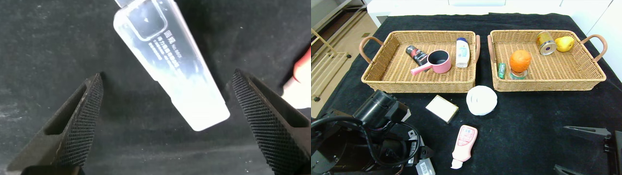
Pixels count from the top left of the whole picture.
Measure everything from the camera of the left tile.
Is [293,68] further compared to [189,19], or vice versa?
[293,68]

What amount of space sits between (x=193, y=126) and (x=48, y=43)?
0.409 ft

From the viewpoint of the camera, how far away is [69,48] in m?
0.110

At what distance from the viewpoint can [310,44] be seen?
0.132 metres

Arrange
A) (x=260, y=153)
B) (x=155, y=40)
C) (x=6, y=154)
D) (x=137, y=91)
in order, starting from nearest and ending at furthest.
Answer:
(x=155, y=40)
(x=137, y=91)
(x=6, y=154)
(x=260, y=153)

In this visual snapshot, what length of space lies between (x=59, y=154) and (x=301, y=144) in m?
0.092

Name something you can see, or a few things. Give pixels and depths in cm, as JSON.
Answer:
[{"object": "translucent oblong case", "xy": [170, 62], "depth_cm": 11.2}]

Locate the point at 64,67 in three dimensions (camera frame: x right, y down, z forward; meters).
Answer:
(-0.062, -0.013, 0.118)

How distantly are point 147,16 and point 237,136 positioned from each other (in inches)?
6.29

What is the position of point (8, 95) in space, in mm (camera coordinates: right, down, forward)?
(-106, 6, 126)

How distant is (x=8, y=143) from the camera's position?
15.4cm

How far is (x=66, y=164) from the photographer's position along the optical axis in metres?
0.071

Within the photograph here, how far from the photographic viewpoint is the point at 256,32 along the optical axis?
0.120 m

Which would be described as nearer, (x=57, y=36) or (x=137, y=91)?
(x=57, y=36)

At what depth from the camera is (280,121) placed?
77 mm

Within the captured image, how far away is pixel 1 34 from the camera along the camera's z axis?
0.329 feet

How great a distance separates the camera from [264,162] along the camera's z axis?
23.3cm

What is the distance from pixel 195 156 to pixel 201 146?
18 mm
